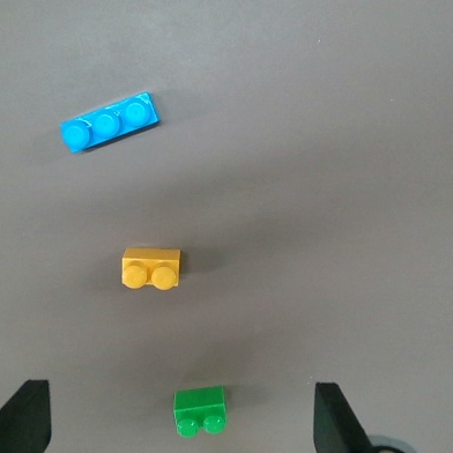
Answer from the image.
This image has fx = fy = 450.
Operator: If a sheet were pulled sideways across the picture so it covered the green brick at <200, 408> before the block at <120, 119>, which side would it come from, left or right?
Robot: right
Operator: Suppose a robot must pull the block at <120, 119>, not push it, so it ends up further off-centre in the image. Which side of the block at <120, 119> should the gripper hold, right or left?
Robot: left
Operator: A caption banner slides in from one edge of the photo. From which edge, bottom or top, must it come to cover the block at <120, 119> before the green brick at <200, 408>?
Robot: top
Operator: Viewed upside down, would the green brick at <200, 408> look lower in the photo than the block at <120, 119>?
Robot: no
